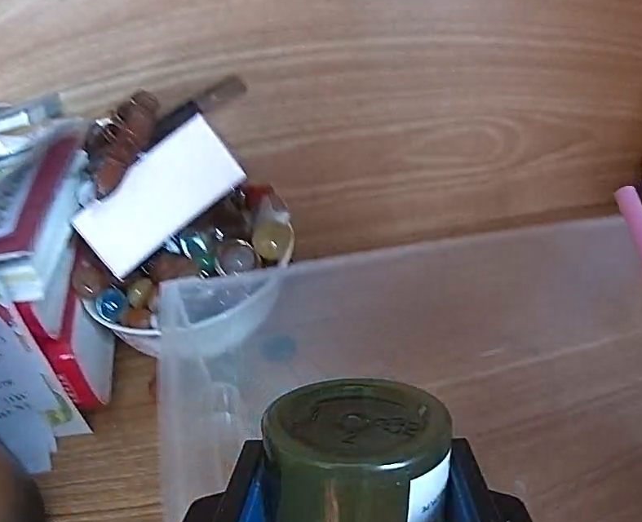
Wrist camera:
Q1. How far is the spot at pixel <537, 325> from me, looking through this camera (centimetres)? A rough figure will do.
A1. Estimated at 23 centimetres.

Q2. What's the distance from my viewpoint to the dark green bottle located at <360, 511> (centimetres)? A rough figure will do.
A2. Somewhere near 9 centimetres.

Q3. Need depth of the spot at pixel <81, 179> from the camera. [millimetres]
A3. About 220 millimetres from the camera.

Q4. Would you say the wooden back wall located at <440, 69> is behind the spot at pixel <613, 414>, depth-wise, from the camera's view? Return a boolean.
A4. True

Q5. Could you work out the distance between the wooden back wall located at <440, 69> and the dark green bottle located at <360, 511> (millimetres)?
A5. Around 250 millimetres, point to point.

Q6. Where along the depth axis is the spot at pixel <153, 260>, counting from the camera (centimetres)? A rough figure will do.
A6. Its depth is about 22 centimetres.

